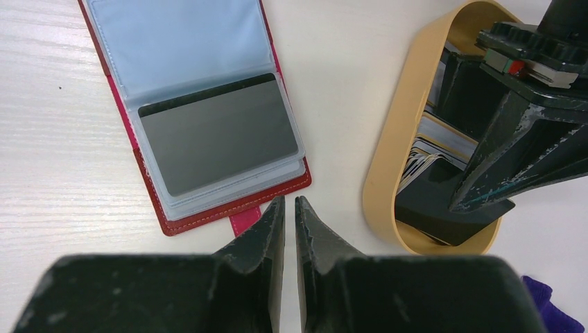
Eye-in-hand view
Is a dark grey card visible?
Yes
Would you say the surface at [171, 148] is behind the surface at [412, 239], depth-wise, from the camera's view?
No
